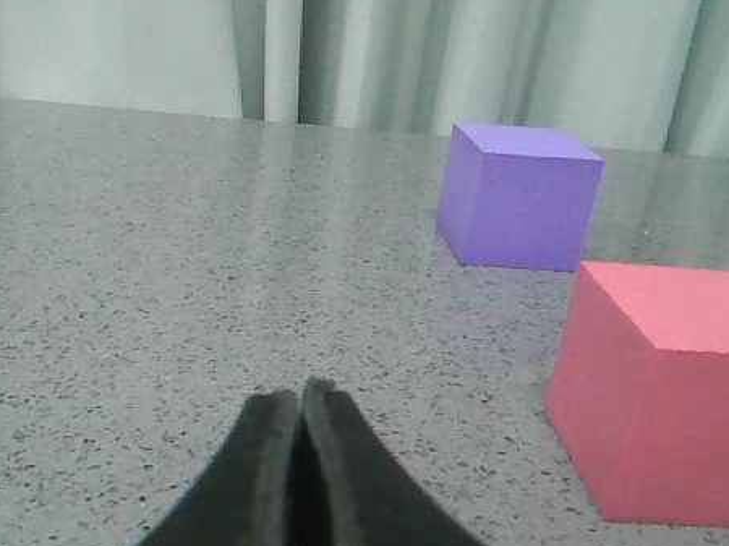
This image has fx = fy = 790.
**Could you tell me the width of the purple cube at (519, 196)? Reply in plain English.**
Edge to edge, the purple cube at (519, 196) spans 7.9 cm.

**Is the pink-red cube at (684, 389) farther from the camera than the purple cube at (519, 196), or is it the other way around? Reply in plain English.**
Between the pink-red cube at (684, 389) and the purple cube at (519, 196), the more distant from the lens is the purple cube.

**how far between the purple cube at (519, 196) and the pink-red cube at (684, 389)
Reply in plain English.**
The real-world distance between the purple cube at (519, 196) and the pink-red cube at (684, 389) is approximately 18.4 cm.

